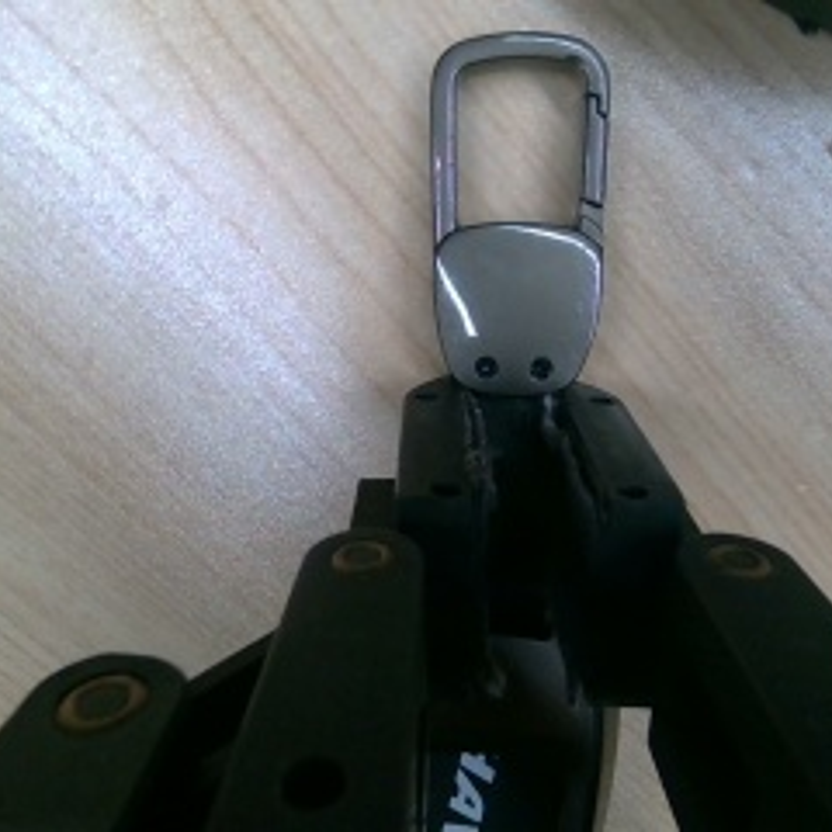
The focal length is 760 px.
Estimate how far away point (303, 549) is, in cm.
11.3
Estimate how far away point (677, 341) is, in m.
0.105
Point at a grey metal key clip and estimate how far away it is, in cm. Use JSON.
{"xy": [521, 272], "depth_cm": 8.3}
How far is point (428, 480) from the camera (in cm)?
7.5
